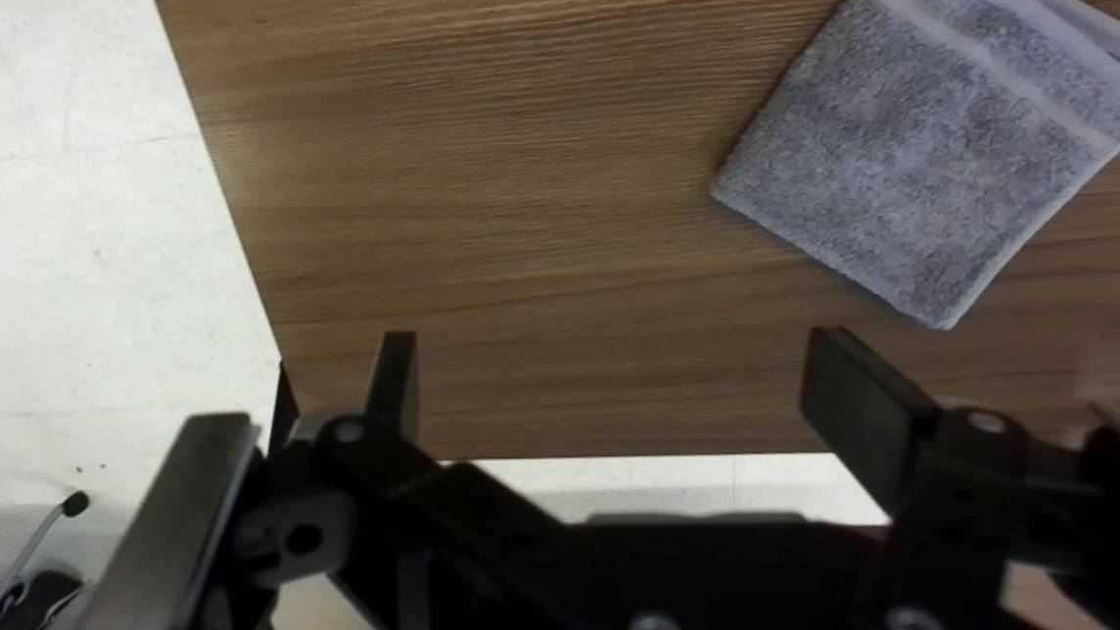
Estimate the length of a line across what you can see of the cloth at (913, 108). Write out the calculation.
Actual span ~ 18.1 cm
Endpoints: (811, 41), (1062, 206)
Span in pixels = sqrt((1062 - 811)**2 + (206 - 41)**2) = 300 px
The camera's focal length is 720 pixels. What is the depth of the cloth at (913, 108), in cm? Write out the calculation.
Distance from the camera = focal length * actual span / span in pixels = 720 * 18.1 / 300 = 43.4 cm
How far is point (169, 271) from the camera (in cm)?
152.7
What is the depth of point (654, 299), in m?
0.52
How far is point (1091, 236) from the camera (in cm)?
44.8
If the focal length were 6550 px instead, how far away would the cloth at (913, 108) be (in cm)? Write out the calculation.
Distance from the camera = focal length * actual span / span in pixels = 6550 * 18.1 / 300 = 395.2 cm
